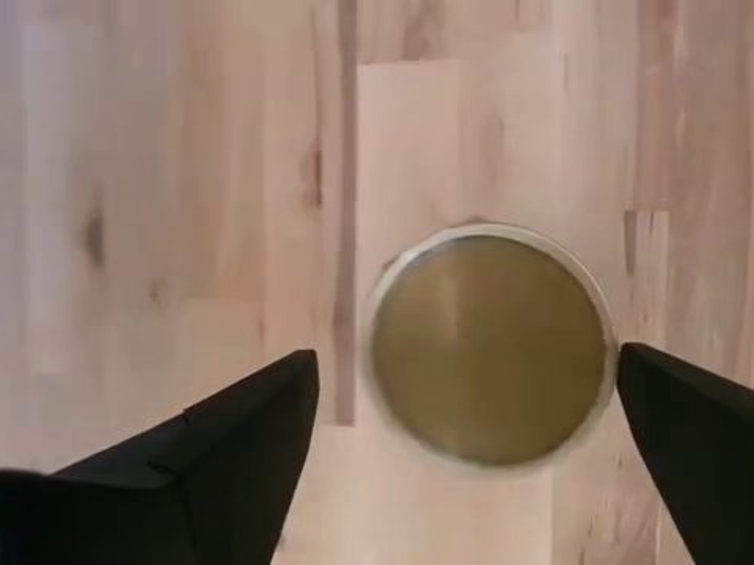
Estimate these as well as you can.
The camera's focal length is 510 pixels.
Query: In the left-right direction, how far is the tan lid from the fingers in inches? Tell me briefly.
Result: Best guess: 0.2 inches to the right.
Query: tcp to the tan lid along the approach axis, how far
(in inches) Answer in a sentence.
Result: I'd say 0.3 inches.
